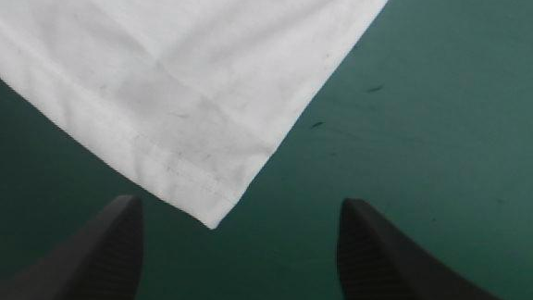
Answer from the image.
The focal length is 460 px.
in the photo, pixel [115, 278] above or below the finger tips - below
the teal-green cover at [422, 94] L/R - right
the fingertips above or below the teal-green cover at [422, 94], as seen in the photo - below
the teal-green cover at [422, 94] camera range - 0.219 m
